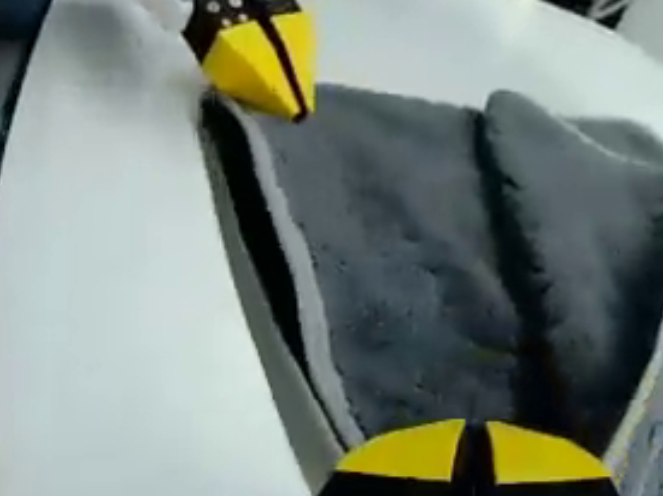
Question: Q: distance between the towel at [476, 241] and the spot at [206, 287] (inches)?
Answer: Straight line: 4.4 inches.

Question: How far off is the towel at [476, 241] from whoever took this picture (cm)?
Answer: It's roughly 20.8 centimetres from the lens.

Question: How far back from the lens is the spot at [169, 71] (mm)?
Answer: That's 261 millimetres.

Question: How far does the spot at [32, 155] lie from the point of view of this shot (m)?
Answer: The depth is 0.184 metres.

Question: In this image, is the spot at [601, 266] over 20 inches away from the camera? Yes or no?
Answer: No.

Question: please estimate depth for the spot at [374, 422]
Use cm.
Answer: Estimated at 13.8 centimetres.

